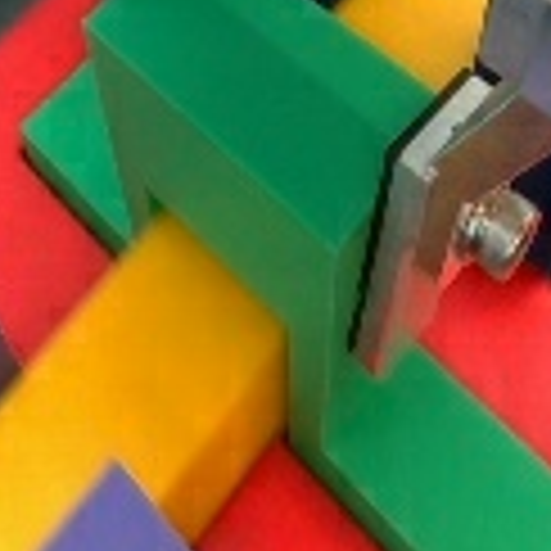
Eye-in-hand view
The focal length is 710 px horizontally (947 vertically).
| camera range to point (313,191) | 0.119 m |
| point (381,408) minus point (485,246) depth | 0.051 m |
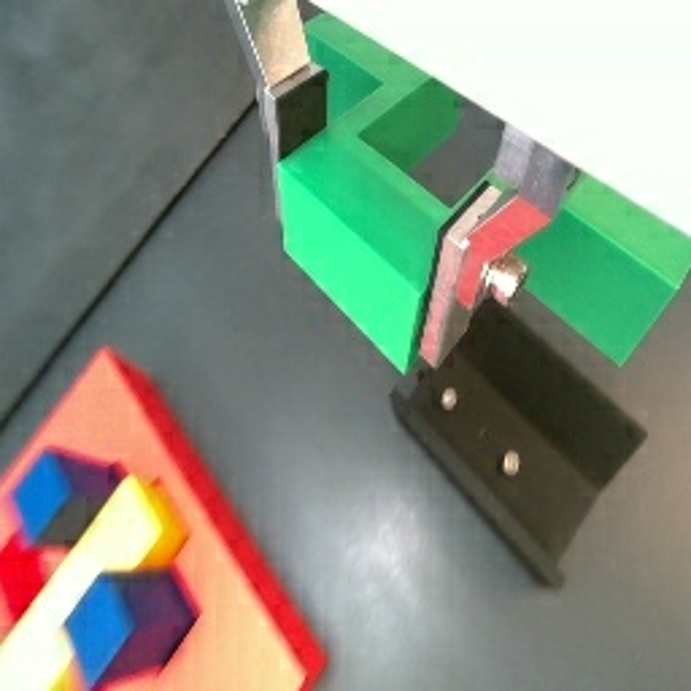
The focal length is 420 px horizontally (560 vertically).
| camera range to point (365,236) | 0.135 m |
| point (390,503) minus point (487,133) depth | -0.063 m |
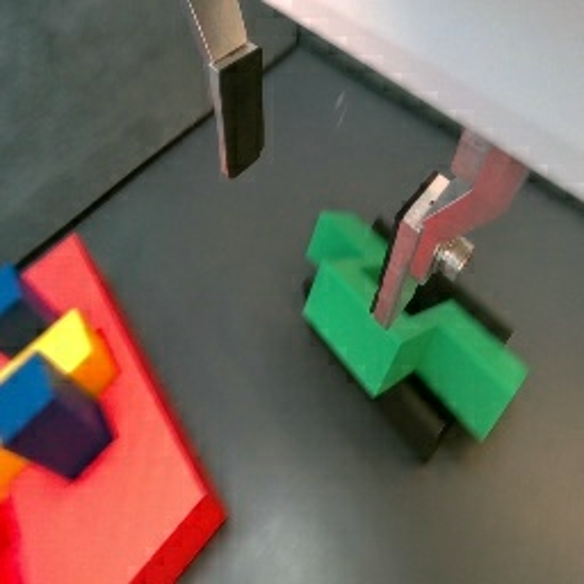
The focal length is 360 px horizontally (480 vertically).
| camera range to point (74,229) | 0.416 m |
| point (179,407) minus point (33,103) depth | -0.095 m |
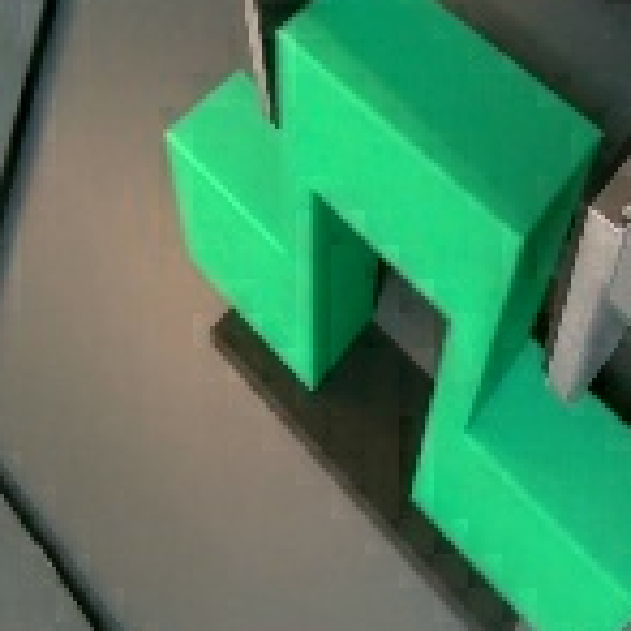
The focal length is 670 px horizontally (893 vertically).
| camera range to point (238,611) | 0.281 m |
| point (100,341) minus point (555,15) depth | 0.115 m |
